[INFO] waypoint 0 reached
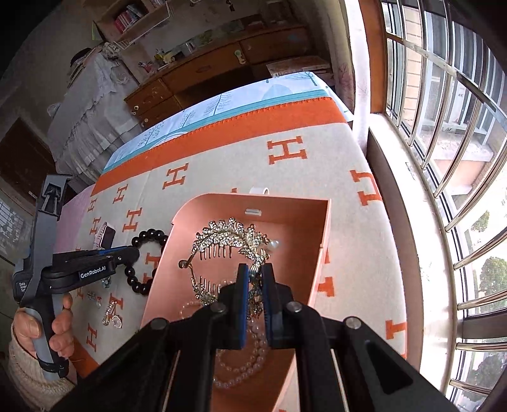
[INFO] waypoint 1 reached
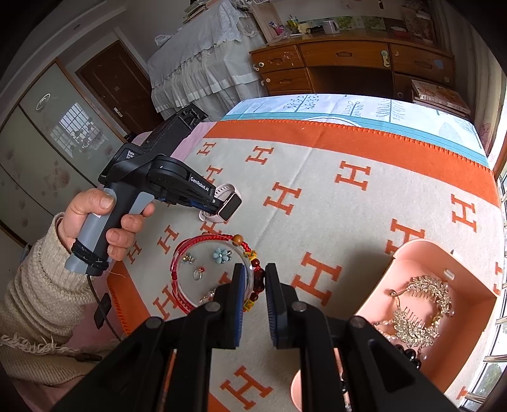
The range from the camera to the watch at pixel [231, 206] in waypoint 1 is 279mm.
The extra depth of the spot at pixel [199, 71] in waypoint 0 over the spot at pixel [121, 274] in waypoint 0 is 572mm.
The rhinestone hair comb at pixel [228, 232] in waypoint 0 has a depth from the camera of 141mm.
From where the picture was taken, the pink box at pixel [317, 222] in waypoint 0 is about 146mm away.
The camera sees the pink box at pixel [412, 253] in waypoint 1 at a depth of 133mm.
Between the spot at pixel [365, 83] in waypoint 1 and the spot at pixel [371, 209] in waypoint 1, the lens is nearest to the spot at pixel [371, 209] in waypoint 1.
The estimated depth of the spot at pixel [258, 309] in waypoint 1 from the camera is 200mm.
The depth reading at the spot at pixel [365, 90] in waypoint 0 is 461mm.
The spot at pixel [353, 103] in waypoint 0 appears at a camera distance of 499mm.
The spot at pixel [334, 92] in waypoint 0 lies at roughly 574mm from the camera.
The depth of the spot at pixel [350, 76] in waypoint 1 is 764mm.
